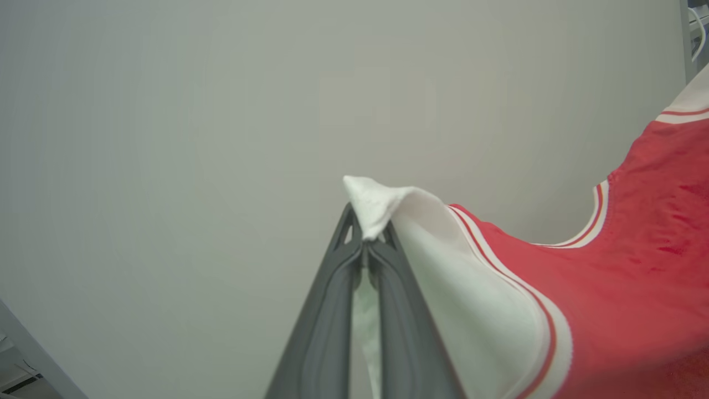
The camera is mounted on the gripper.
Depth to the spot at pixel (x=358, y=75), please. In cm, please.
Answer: 37.4 cm
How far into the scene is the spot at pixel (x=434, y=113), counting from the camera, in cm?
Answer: 39.6 cm
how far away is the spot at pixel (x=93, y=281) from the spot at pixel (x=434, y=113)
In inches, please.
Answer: 21.8 in
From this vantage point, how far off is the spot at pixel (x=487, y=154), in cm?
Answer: 42.3 cm
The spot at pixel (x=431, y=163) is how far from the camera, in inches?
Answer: 16.2 in
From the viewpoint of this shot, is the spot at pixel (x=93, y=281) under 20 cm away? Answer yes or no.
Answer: no
